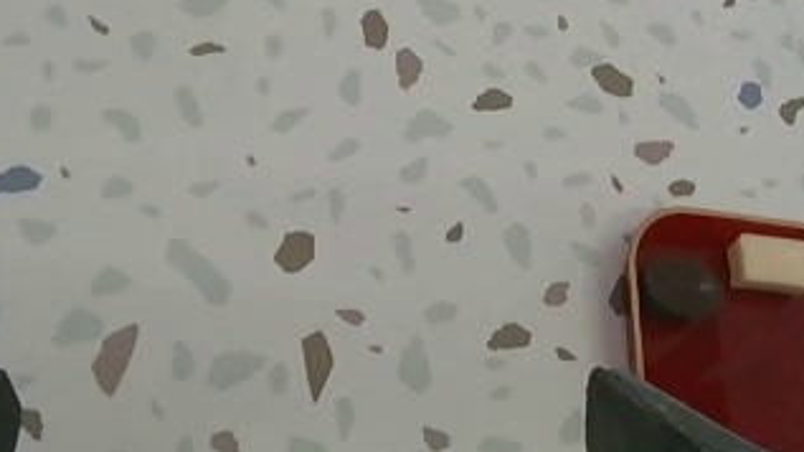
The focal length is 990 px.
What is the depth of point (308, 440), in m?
0.360
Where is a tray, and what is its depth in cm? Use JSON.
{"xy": [777, 369], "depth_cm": 41.1}
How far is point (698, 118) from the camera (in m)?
0.455
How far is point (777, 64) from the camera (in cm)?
47.9
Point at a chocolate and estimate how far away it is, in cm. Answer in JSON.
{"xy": [680, 288], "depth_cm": 39.6}
